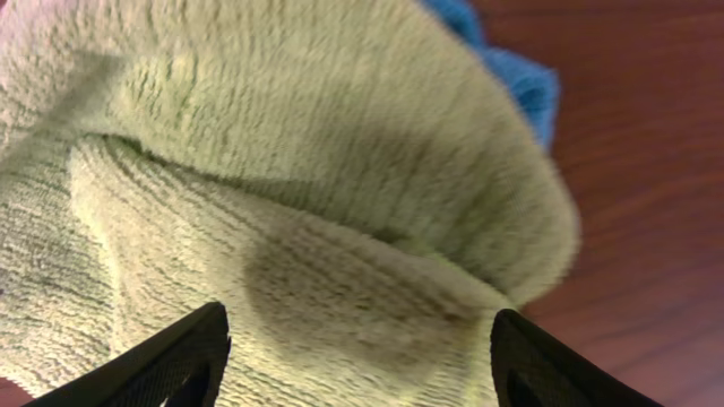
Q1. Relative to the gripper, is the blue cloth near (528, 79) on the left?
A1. No

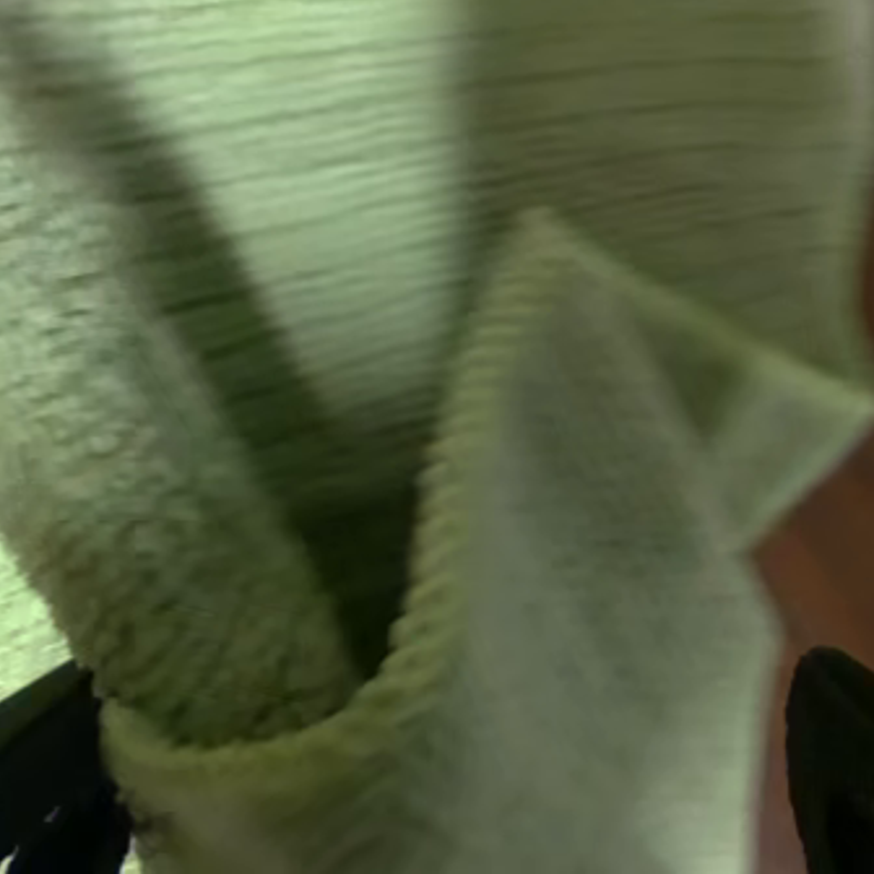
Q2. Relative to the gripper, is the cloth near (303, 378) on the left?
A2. Yes

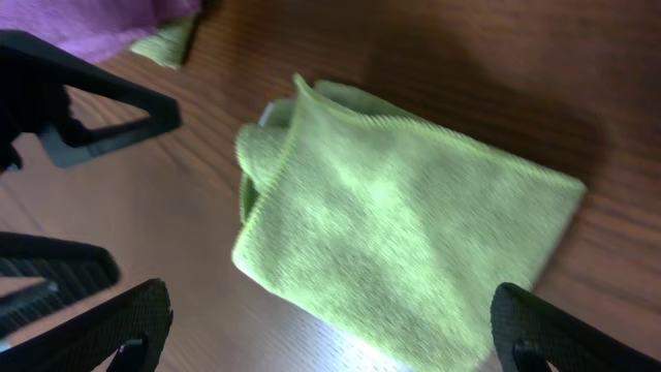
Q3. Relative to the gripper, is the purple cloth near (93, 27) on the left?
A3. Yes

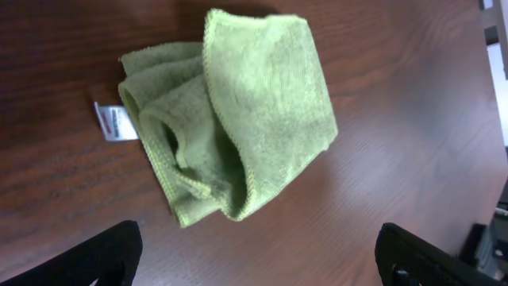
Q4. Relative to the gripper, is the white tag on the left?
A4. Yes

